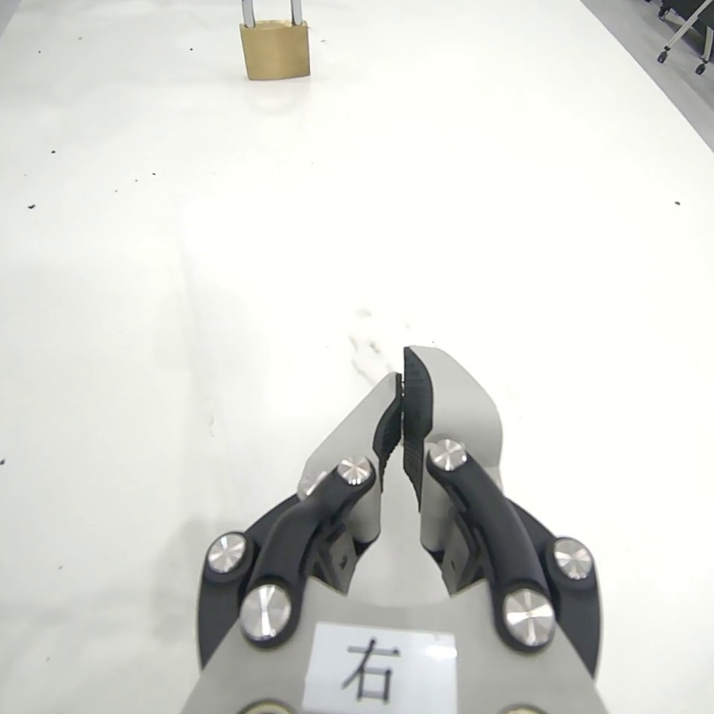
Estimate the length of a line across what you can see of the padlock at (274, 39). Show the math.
Real size ≈ 4.3 cm
Opposite edges: (241, 41), (308, 38)
Size in pixels = √((308 - 241)² + (41 - 38)²) = 67 px
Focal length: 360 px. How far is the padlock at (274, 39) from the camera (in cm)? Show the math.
Distance from the camera = focal length · real size / size in pixels = 360 · 4.3 / 67 = 23.1 cm
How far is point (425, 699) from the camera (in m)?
0.047
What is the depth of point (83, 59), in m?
0.227
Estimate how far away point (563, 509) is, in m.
0.145
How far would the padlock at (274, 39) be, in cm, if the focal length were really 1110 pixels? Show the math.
Distance from the camera = focal length · real size / size in pixels = 1110 · 4.3 / 67 = 71.2 cm
